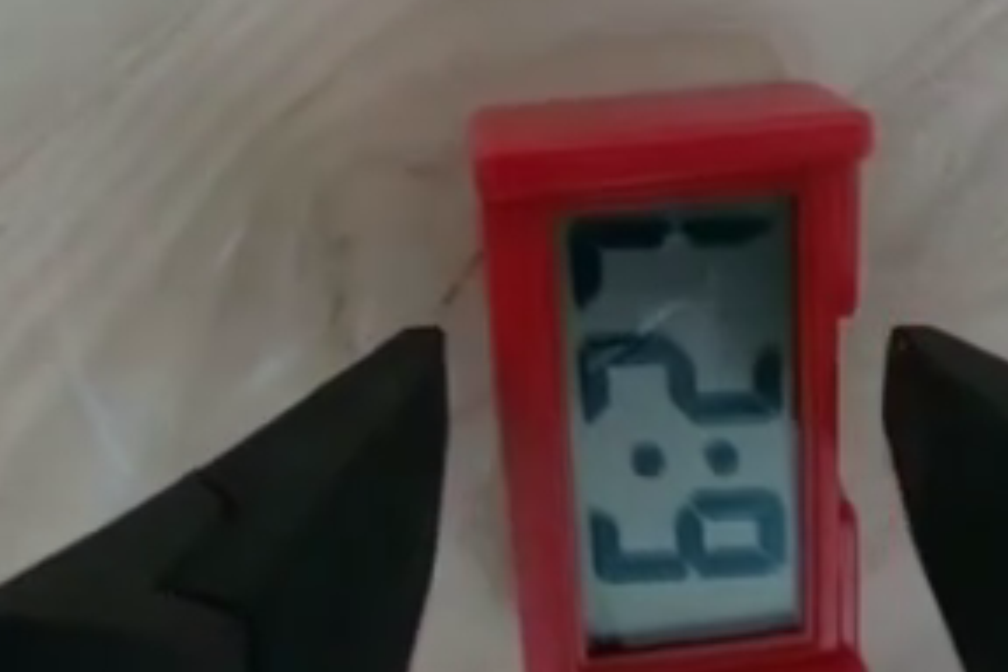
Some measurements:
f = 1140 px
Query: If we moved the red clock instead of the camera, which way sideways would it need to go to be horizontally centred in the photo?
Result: left
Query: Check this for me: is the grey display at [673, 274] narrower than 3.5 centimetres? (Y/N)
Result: Y
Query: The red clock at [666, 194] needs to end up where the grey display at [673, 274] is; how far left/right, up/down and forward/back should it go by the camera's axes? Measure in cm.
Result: right by 0.1 centimetres; down by 0.7 centimetres; forward by 0.4 centimetres
